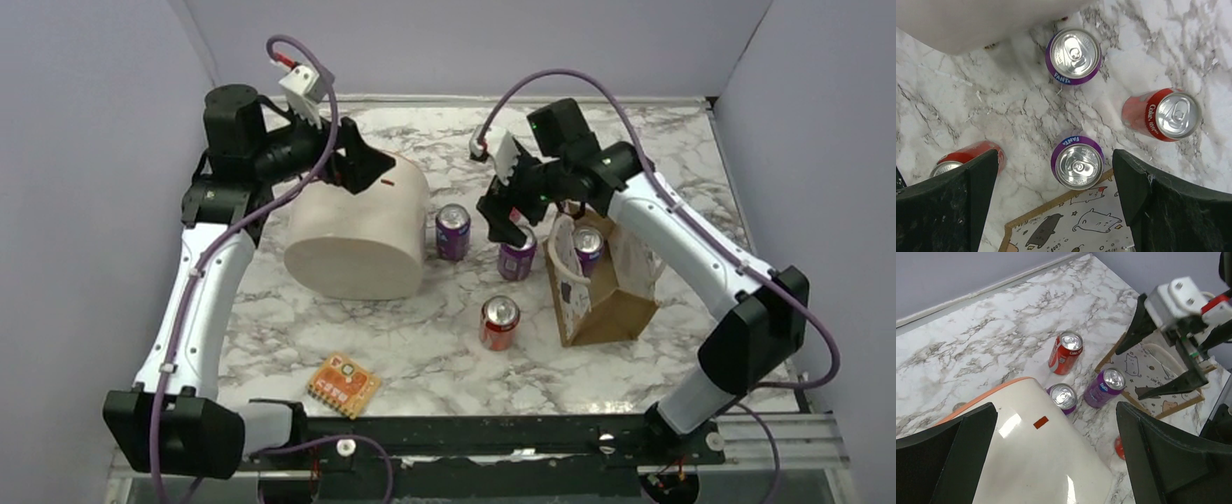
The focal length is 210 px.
fingertip-to-tan canvas bag seen at (1053, 203) lateral offset - 0.5 in left.
the purple Fanta can seen at (1078, 165) distance from fingertips - 3.6 in.
